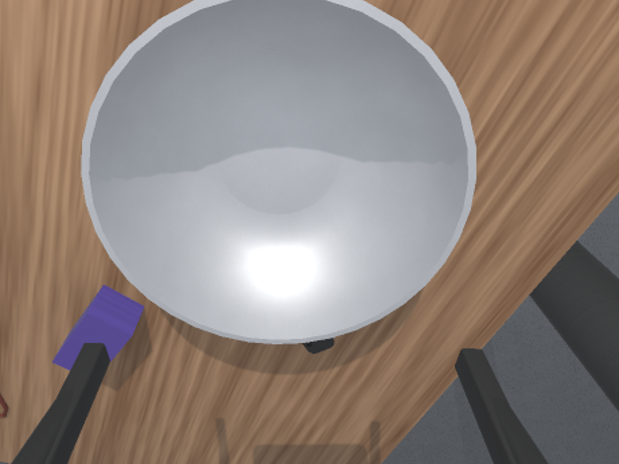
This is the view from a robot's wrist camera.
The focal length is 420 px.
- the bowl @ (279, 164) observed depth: 0.21 m
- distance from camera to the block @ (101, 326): 0.23 m
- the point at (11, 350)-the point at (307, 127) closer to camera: The point at (307, 127)
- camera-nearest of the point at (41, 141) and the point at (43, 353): The point at (41, 141)
